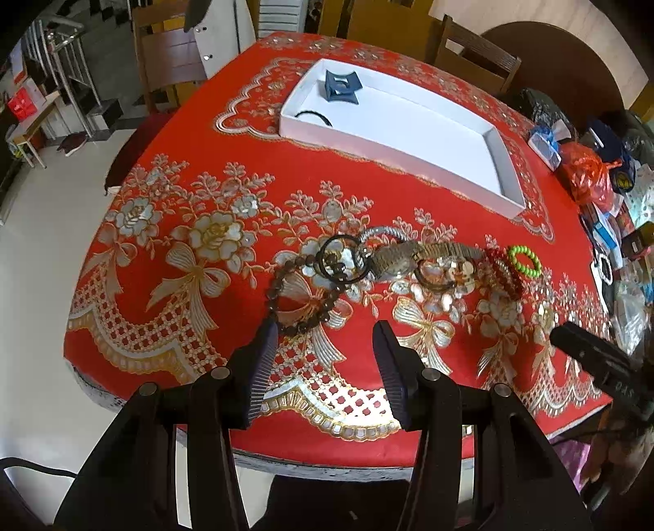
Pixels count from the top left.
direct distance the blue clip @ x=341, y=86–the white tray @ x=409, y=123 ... 4.7 inches
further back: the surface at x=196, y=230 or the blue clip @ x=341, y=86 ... The blue clip @ x=341, y=86
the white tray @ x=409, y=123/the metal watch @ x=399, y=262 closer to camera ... The metal watch
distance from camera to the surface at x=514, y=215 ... 10.7 inches
